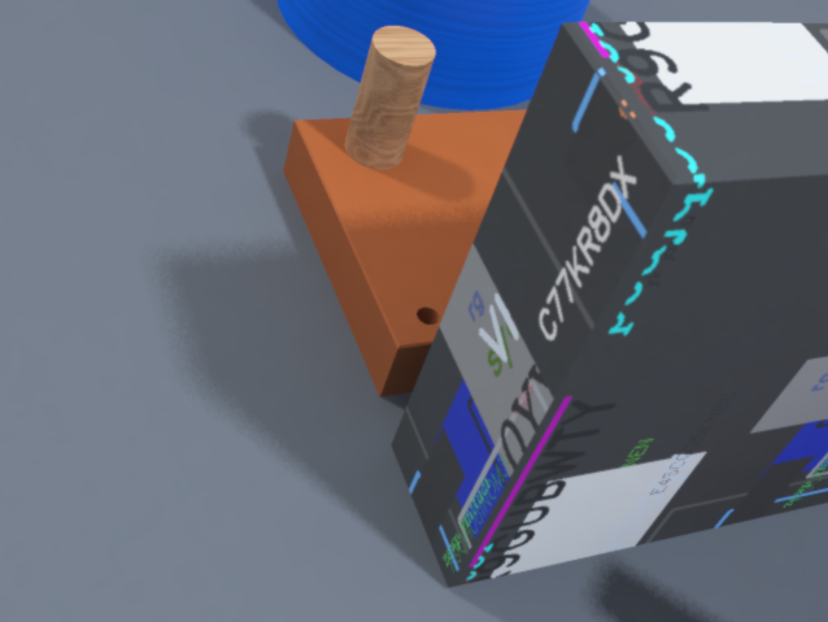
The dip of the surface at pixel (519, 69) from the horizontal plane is 90 deg.
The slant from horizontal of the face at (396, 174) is 2 deg.
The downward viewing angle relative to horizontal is 45 deg.
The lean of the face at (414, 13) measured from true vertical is 0 deg.
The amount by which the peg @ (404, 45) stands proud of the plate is 3.4 cm.
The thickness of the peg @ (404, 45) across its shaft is 1.6 cm.
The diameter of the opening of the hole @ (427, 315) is 0.6 cm.
